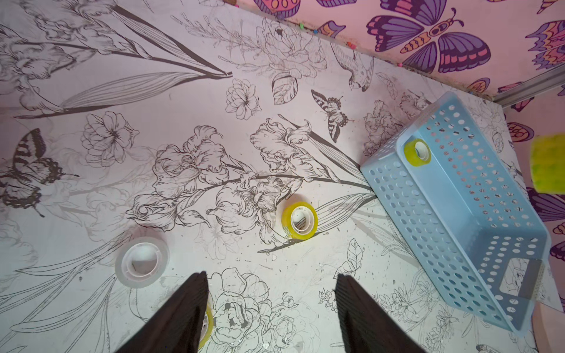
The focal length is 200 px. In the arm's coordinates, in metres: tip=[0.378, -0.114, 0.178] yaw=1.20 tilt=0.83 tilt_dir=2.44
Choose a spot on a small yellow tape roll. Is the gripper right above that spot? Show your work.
Small yellow tape roll: at (299, 215)
Spot straight below the gripper: (228, 257)
Gap right in the image ≈ 0.097 m
Gap up in the image ≈ 0.051 m
Image right, in the arm's axes = (cos(yaw), sin(yaw)) = (cos(1.20), sin(1.20)) = (0.362, 0.932)
Image up, in the arm's axes = (-sin(yaw), cos(yaw)) = (-0.932, 0.362)
Move = gap right × image right + gap up × image up = 0.097 × (0.362, 0.932) + 0.051 × (-0.932, 0.362) = (-0.012, 0.109) m
New position = tip + move = (0.378, -0.114) + (-0.012, 0.109) = (0.366, -0.005) m
Length of the move = √((-0.012)² + 0.109²) = 0.110 m
Lined up (within 0.02 m)? 0.110 ≥ 0.02, so no
